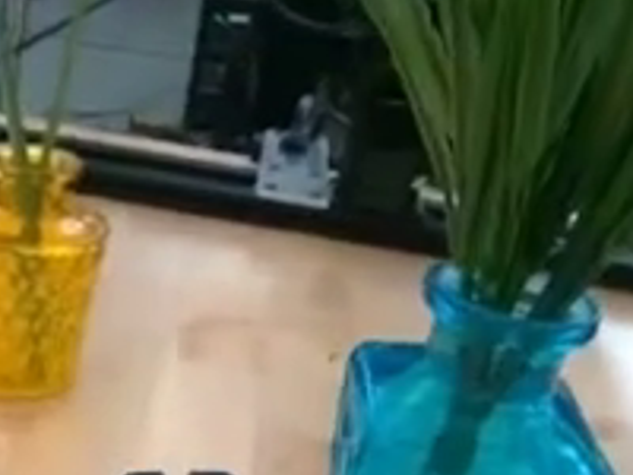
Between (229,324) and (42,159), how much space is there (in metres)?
0.169

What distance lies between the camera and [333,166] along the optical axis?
75.9 centimetres

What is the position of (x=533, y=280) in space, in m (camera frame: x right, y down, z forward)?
(0.055, 0.012, 0.290)

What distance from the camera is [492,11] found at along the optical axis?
0.261m

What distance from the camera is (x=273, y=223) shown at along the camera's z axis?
730mm

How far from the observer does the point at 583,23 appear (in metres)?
0.261

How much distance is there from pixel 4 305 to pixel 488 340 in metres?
0.219

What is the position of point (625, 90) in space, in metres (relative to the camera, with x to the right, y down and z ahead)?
(0.070, -0.034, 0.268)

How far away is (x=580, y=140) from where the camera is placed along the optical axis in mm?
273

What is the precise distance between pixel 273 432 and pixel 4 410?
0.394ft

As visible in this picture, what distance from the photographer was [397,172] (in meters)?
0.728

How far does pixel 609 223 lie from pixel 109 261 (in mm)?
382

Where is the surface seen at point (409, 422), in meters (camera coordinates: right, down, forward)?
(0.025, 0.052, 0.293)

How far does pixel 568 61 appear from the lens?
0.264 meters

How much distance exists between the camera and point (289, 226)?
73.2cm

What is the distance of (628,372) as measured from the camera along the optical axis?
2.007ft
